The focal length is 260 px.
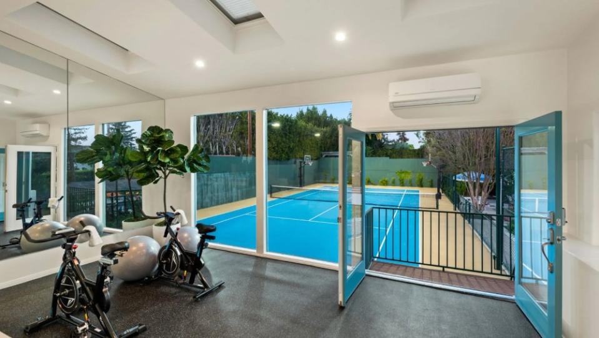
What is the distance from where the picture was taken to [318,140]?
13.9 feet

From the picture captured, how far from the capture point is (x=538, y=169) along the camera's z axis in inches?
100

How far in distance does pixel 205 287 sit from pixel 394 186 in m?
5.80

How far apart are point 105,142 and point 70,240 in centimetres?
263

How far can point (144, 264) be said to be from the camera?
10.8 ft

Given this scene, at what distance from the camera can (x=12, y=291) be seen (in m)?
3.11

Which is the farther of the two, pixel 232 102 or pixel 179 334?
pixel 232 102

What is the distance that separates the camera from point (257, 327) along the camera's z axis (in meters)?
2.45

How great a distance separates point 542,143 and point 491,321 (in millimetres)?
1768

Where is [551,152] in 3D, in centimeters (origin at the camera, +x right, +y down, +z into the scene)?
(206, -13, 214)

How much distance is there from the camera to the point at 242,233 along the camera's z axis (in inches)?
188

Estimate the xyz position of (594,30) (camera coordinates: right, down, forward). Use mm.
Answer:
(2523, -1181, 2244)

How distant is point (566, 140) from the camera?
267 cm

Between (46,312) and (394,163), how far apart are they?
7144mm

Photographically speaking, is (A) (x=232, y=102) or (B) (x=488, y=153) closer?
(A) (x=232, y=102)

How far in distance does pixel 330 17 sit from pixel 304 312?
2889 millimetres

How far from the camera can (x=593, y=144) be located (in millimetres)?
2213

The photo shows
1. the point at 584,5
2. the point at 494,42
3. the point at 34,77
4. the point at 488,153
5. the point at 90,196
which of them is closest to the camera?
the point at 584,5

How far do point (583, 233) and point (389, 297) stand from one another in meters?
1.90

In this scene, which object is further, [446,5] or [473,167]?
[473,167]

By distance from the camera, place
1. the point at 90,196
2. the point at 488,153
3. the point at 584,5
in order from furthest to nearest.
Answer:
the point at 488,153
the point at 90,196
the point at 584,5

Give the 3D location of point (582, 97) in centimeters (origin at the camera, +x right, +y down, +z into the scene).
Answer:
(260, -65, 242)

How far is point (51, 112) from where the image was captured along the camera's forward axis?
3.80 meters
